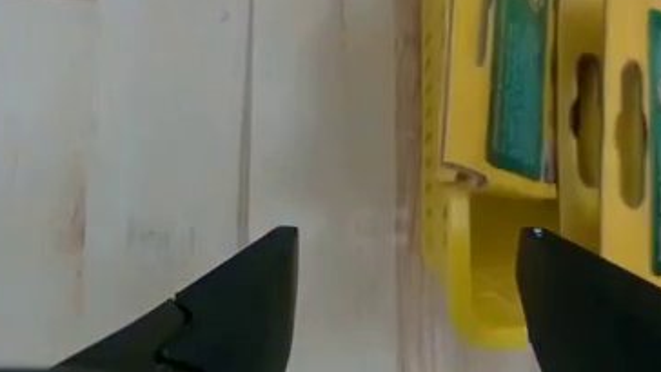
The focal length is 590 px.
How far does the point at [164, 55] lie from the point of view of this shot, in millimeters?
166mm.

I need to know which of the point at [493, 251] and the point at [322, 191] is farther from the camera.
The point at [322, 191].

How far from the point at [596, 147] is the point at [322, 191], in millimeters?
76mm.

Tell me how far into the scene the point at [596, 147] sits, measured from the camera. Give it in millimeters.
131mm.

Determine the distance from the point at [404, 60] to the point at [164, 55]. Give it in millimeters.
71mm.

